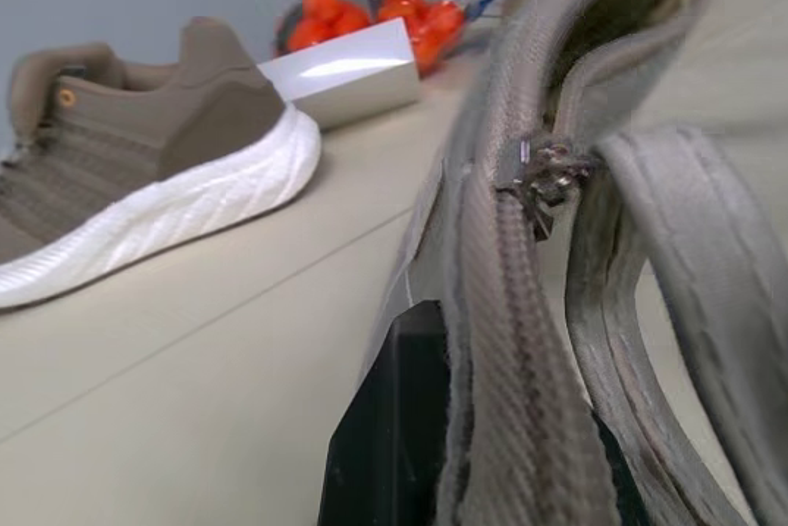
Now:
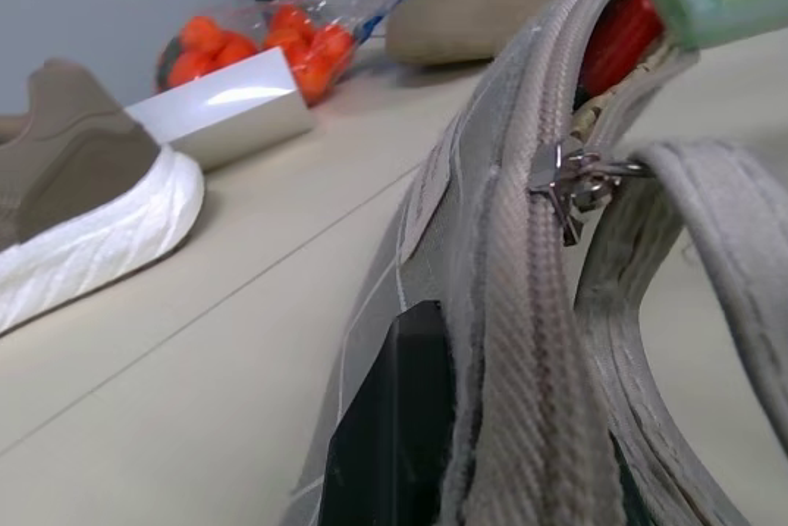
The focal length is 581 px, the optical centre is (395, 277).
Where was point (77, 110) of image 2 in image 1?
[218, 64]
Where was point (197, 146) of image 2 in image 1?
[314, 107]
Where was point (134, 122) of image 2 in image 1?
[265, 79]
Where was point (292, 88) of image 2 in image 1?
[409, 59]
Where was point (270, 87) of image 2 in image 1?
[382, 57]
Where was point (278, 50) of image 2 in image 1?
[398, 21]
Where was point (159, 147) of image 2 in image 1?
[284, 104]
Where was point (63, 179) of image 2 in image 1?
[202, 127]
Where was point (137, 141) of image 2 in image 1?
[267, 97]
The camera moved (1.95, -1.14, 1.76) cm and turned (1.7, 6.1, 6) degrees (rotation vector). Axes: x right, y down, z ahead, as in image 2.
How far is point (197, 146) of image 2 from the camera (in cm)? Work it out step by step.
In image 1: (314, 107)
Lens distortion: small
Without the rotation = (314, 107) rotated by (-1.7, -6.1, -6) degrees = (234, 135)
Shift in x = 234 − 197 = 37 px
Pixels from centre = 234 − 395 = -161 px
Depth = (focal length × move right − pixels from centre × move ahead) ÷ shift = (581 × 1.95 − (-161) × 1.76) ÷ 37 = (1132.95 − (-283.36)) ÷ 37 = 1416.31 ÷ 37 = 38.3 cm
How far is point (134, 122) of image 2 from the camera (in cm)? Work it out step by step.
In image 1: (265, 79)
Lens distortion: small
Without the rotation = (265, 79) rotated by (-1.7, -6.1, -6) degrees = (180, 110)
Shift in x = 180 − 134 = 46 px
Pixels from centre = 180 − 395 = -215 px
Depth = (focal length × move right − pixels from centre × move ahead) ÷ shift = (581 × 1.95 − (-215) × 1.76) ÷ 46 = (1132.95 − (-378.4)) ÷ 46 = 1511.35 ÷ 46 = 32.9 cm
